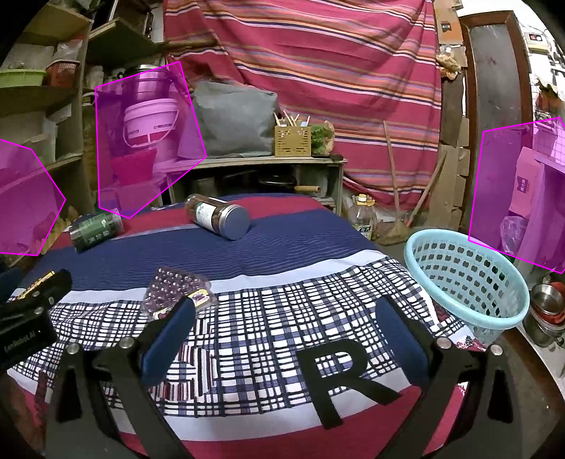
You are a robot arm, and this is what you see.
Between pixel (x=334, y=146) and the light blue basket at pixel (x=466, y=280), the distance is 44 inches.
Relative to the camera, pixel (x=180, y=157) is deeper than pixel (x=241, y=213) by 25 inches.
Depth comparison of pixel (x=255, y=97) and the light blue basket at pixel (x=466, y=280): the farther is pixel (x=255, y=97).
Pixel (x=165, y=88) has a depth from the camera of 34 inches.
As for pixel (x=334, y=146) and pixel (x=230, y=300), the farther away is pixel (x=334, y=146).
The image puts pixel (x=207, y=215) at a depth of 14 inches.
